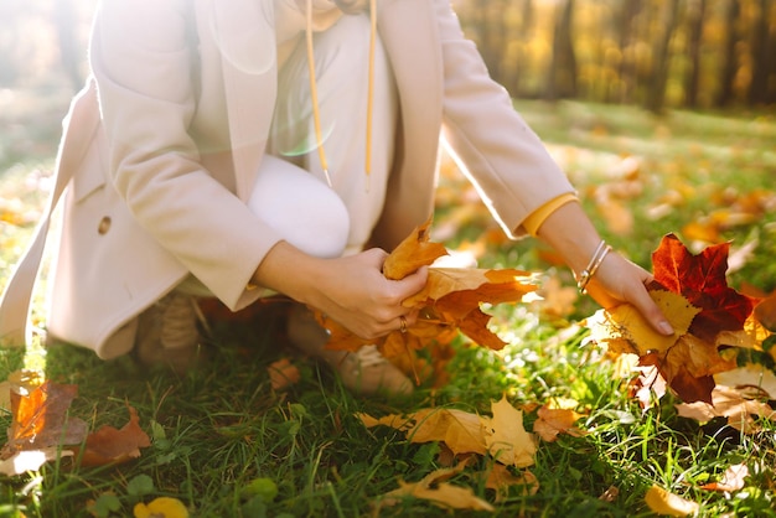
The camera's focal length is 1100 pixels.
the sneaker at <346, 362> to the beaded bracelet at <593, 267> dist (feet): 1.1
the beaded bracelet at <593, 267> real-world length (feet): 0.2
